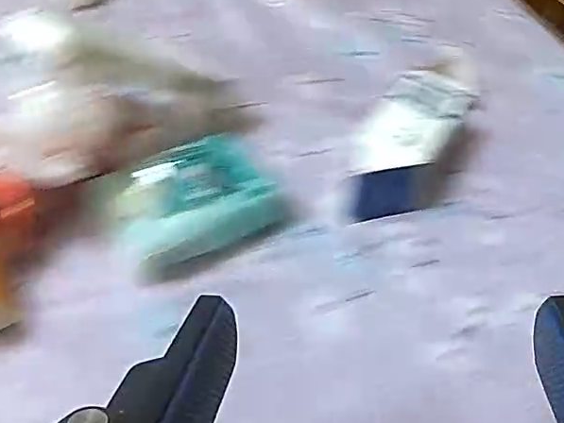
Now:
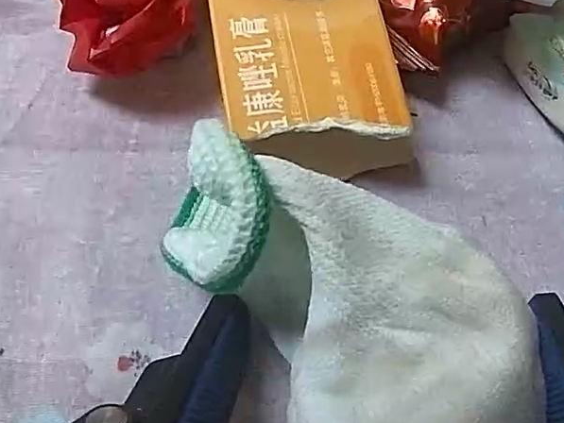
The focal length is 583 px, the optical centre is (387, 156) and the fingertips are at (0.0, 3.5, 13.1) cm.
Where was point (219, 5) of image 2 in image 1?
out of view
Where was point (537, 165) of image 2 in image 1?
[112, 301]
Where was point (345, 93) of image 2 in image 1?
out of view
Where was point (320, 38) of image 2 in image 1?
out of view
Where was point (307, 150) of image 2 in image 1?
out of view
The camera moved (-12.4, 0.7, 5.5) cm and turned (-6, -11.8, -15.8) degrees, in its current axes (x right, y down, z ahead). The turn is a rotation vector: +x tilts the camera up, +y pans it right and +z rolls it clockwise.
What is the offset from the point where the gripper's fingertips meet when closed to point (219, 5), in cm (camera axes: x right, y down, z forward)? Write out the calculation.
In image 1: out of view, so can't triangulate
Estimated depth: about 14.6 cm
Right of the camera: about -4.4 cm
Down from the camera: about -4.0 cm
Offset = (right, down, depth) - fingertips = (-4.4, -4.0, 14.6) - (0.0, 3.5, 13.1) = (-4.4, -7.5, 1.5) cm
Between the fingers? no
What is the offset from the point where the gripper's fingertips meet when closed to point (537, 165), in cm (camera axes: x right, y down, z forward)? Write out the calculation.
In image 1: (112, 301)
Lens distortion: too large to triangulate
Estimated depth: about 18.4 cm
Right of the camera = (x - centre x) * depth / focal length = (537 - 387) * 18.4 / 583 = 4.7 cm
Down from the camera = (y - centre y) * depth / focal length = (165 - 156) * 18.4 / 583 = 0.3 cm
Offset = (right, down, depth) - fingertips = (4.7, 0.3, 18.4) - (0.0, 3.5, 13.1) = (4.7, -3.2, 5.3) cm
Between the fingers? no
